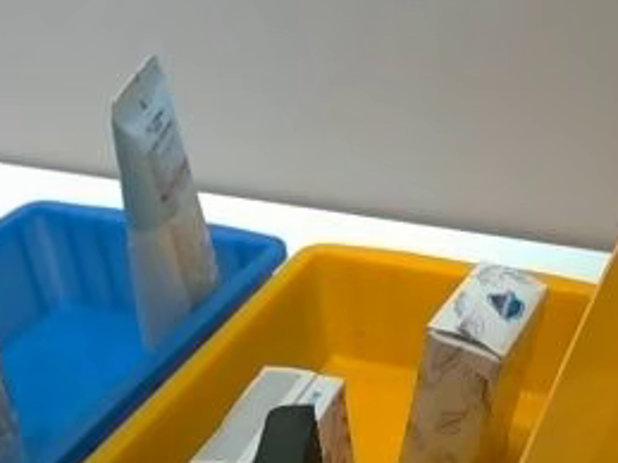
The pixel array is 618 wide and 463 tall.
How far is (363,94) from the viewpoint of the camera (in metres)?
0.642

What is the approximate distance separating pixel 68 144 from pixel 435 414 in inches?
19.65

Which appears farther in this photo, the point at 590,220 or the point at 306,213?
the point at 306,213

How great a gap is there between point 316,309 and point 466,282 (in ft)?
0.485

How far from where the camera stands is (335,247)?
0.507m

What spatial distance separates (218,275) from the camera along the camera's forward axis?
0.511 meters

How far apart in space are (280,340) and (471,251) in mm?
194

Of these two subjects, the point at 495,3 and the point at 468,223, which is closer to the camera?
the point at 495,3

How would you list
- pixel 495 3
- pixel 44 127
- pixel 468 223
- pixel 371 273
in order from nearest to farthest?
pixel 371 273 < pixel 495 3 < pixel 468 223 < pixel 44 127

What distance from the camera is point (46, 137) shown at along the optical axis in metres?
0.806

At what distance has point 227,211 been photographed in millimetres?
735

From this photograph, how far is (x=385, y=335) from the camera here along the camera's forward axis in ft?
1.669

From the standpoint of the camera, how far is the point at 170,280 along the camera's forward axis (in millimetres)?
476

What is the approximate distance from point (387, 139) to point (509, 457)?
277 millimetres

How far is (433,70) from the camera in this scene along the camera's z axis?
1.992ft

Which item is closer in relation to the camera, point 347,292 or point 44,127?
point 347,292

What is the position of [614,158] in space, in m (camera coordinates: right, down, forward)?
(0.192, -0.047, 0.574)

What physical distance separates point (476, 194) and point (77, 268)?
259 mm

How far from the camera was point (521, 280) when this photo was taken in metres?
0.391

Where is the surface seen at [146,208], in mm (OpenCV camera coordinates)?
(-73, -10, 458)

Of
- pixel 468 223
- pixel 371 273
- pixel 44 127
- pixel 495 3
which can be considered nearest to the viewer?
pixel 371 273

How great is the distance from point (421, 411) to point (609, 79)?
26.7 centimetres

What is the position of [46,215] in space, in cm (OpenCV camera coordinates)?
(-15.1, -0.8, 59.2)
